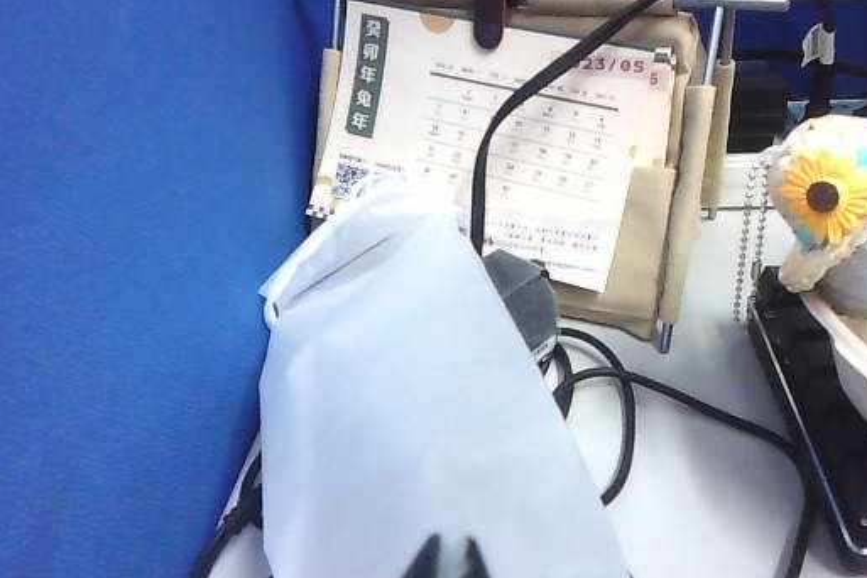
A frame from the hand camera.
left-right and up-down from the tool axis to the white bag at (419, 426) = 2.4 centimetres left and 8.4 centimetres down
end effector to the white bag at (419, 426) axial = 11.3 centimetres
